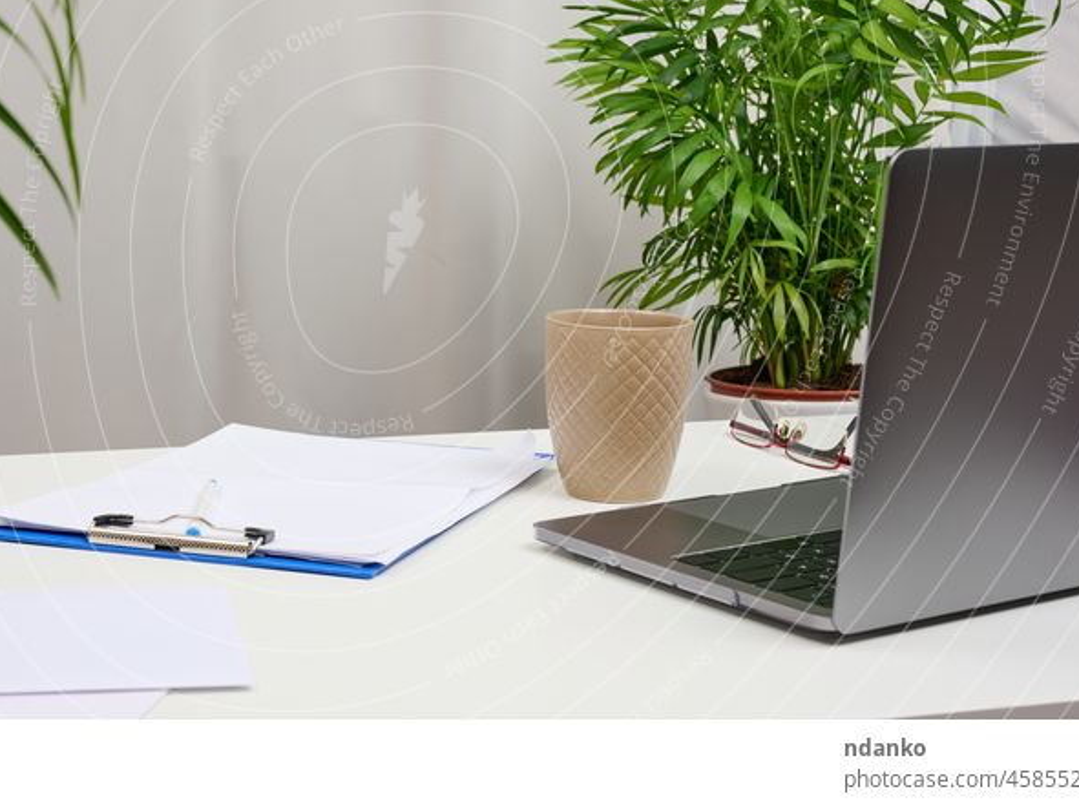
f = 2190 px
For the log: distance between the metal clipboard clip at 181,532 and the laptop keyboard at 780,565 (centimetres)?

32.1cm

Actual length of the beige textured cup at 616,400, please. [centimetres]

11.2cm

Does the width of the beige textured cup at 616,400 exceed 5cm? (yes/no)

Yes

